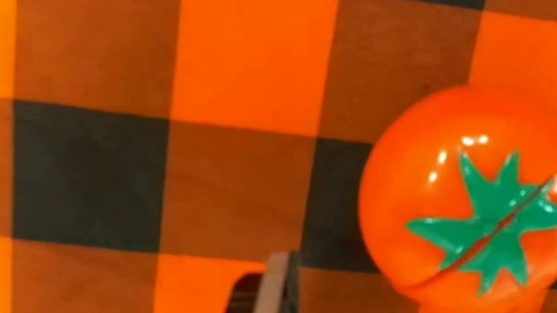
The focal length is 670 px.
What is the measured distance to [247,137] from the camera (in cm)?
18.7

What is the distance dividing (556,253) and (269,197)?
0.08m

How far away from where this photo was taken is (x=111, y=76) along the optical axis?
0.18 metres

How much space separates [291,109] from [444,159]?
0.05 m

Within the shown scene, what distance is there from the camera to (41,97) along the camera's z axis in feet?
0.62

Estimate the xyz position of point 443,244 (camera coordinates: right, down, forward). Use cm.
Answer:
(3.9, 2.0, 15.2)

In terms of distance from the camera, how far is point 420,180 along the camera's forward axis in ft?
0.50

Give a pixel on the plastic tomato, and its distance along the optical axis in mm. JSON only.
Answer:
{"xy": [407, 182], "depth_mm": 153}

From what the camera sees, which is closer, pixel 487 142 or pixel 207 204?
pixel 487 142

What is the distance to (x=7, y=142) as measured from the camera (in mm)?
192

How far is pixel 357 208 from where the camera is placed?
0.641 ft

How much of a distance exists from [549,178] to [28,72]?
13.6 centimetres

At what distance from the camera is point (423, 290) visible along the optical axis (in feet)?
0.52

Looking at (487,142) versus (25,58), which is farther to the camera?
(25,58)

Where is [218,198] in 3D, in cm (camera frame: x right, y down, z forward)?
(-1.7, 1.2, 19.3)

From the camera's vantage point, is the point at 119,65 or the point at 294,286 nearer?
the point at 294,286

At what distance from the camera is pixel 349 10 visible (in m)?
0.18

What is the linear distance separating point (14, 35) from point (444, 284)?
127 millimetres
